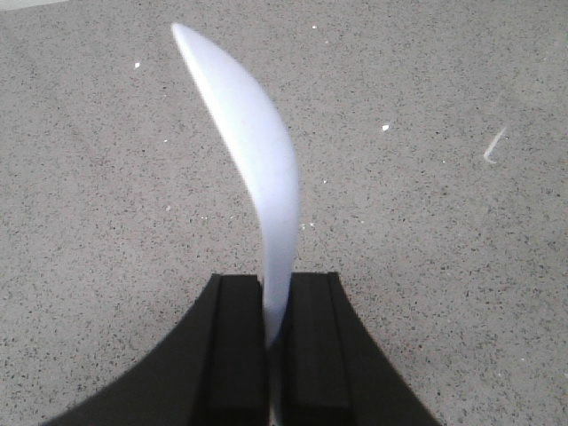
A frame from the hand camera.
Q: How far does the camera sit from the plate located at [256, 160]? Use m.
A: 0.101
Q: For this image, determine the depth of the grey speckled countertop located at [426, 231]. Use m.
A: 0.380
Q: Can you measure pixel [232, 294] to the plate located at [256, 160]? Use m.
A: 0.032
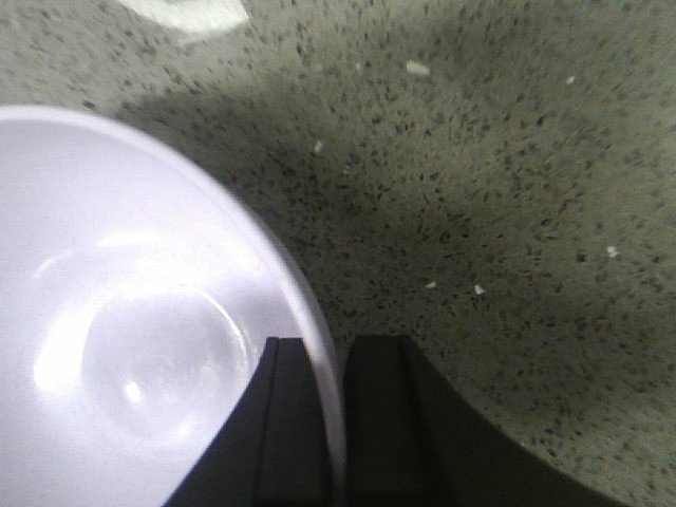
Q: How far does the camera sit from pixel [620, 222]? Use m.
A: 0.154
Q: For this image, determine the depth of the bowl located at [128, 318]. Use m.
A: 0.160
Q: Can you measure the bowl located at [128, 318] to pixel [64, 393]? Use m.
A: 0.030
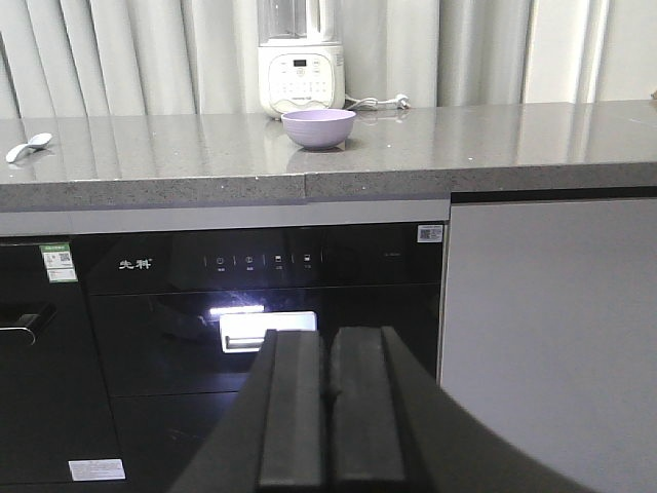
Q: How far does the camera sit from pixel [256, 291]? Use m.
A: 0.853
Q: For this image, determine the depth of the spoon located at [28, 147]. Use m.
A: 0.939
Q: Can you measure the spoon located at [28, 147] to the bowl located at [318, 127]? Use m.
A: 0.540
